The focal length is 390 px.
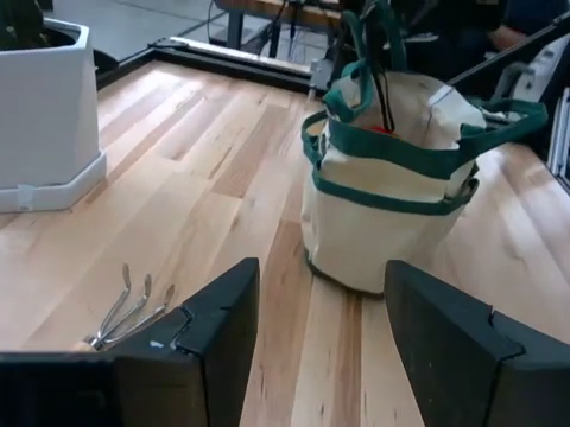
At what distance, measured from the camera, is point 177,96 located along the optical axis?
578 mm

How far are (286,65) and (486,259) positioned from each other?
53.6cm

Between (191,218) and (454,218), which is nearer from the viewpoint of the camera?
(454,218)

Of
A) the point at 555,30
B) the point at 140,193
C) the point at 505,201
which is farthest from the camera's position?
the point at 555,30

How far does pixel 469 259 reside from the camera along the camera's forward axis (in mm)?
394

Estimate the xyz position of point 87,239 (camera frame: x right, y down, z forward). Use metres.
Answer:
(-0.165, 0.021, 0.321)

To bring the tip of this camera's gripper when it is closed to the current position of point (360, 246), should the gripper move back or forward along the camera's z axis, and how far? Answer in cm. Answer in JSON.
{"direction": "forward", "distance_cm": 17.8}

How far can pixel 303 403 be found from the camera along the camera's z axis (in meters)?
0.245

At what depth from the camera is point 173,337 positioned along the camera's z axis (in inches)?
2.53

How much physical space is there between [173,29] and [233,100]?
313.5 cm

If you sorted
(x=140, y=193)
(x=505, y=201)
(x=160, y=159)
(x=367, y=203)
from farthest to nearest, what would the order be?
(x=505, y=201) > (x=160, y=159) > (x=140, y=193) > (x=367, y=203)

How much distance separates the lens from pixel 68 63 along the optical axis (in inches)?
11.90

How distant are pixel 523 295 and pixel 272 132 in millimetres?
355

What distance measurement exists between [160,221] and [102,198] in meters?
0.063

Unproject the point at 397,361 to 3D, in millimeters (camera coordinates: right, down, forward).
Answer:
(83, 109, 282)

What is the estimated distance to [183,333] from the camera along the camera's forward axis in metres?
0.066

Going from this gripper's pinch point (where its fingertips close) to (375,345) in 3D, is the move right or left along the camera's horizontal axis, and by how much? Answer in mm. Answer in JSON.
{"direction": "right", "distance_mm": 58}

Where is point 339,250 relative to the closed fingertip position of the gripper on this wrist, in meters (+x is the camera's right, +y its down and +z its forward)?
(0.031, 0.009, 0.190)

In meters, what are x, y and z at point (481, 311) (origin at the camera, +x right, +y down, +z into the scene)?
(0.038, 0.019, 0.073)

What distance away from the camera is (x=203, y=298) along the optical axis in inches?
3.16

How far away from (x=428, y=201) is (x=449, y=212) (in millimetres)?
25

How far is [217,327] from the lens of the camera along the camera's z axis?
0.222ft

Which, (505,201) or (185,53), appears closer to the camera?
(505,201)

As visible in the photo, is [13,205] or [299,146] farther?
[299,146]

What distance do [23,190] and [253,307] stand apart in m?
0.319

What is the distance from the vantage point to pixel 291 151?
50.1 centimetres

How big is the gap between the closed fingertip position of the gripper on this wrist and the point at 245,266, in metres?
0.024
